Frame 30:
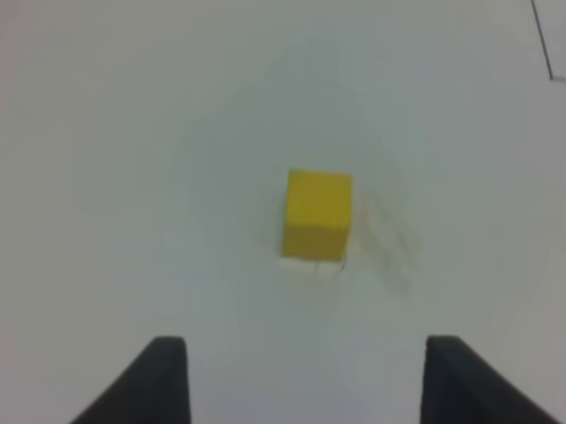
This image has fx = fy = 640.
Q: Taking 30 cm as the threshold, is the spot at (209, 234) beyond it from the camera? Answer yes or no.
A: yes
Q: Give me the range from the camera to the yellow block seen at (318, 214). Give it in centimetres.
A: 36.9
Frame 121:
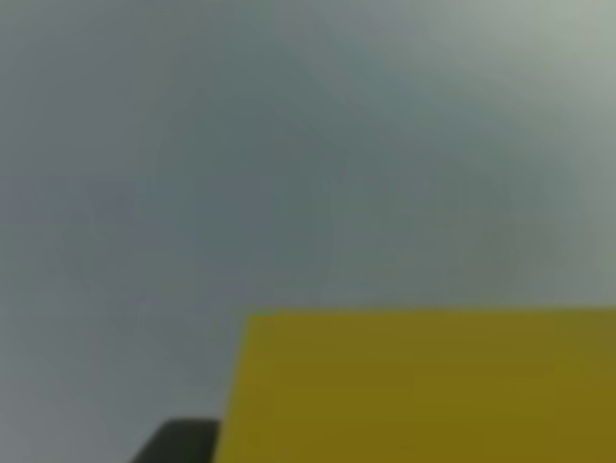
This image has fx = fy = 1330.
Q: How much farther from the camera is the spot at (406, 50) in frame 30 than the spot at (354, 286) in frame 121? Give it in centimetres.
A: 28.5
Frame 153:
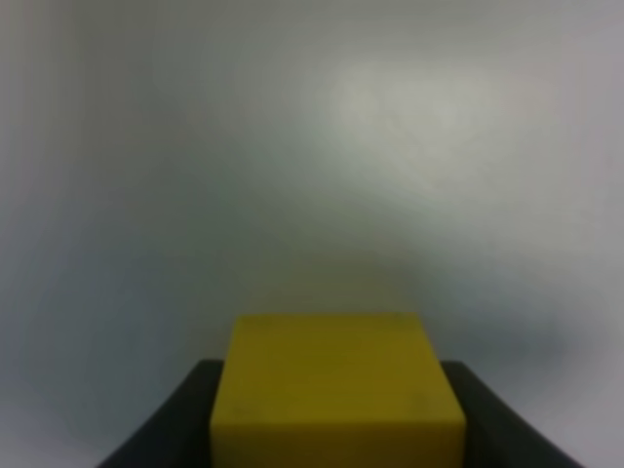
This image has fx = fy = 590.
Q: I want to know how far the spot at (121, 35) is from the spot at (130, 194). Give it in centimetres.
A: 3.1
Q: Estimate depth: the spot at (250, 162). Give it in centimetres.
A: 11.9
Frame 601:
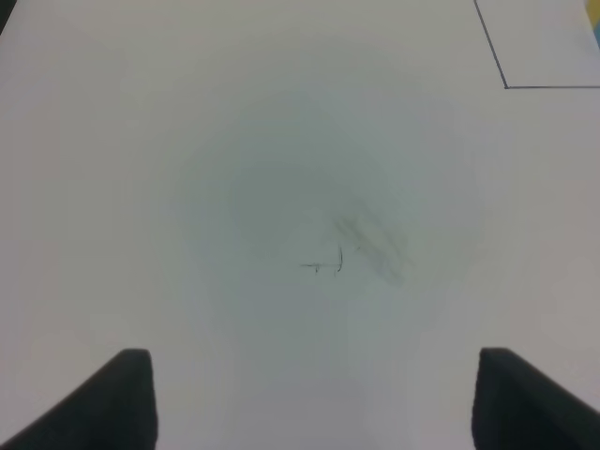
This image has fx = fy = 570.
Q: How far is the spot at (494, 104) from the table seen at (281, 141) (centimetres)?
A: 18.7
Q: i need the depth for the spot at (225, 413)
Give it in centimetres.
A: 34.1
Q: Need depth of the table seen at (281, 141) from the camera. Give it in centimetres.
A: 46.5
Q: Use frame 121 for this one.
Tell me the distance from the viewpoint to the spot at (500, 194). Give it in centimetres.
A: 21.8
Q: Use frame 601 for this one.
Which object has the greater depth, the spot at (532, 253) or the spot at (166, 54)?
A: spot at (166, 54)
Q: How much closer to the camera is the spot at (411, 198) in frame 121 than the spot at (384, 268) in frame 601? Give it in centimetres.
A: 17.9
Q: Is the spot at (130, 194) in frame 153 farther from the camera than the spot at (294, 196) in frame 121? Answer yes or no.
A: no
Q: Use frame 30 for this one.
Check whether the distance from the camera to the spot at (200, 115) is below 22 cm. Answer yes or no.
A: no
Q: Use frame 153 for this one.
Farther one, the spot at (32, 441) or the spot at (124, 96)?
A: spot at (32, 441)
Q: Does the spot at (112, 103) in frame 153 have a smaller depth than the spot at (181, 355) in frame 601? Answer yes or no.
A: yes
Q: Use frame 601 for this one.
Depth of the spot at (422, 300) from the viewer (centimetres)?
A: 38.5
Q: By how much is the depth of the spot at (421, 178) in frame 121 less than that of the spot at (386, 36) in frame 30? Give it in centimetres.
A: 29.9
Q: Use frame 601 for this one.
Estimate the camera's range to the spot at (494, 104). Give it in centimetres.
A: 49.2
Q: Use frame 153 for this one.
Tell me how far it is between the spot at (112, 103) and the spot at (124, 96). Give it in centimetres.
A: 0.3
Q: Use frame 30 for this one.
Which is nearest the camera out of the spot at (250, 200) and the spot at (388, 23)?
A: spot at (250, 200)
